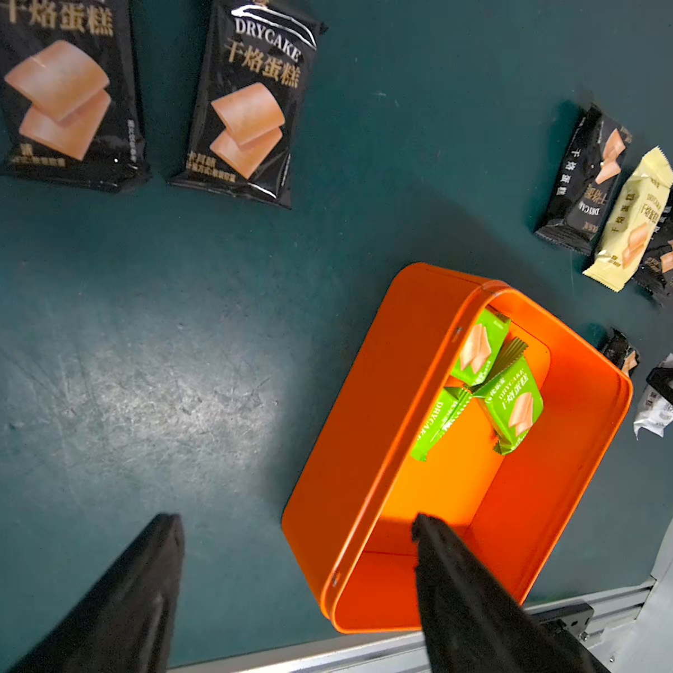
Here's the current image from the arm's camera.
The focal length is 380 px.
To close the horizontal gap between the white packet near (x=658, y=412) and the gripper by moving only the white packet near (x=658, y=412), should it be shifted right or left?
left
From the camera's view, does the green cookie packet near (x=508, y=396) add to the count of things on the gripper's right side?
yes
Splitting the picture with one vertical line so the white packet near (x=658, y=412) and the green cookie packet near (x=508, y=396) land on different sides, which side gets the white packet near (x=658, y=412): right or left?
right
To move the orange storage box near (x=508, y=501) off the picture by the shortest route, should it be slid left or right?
right
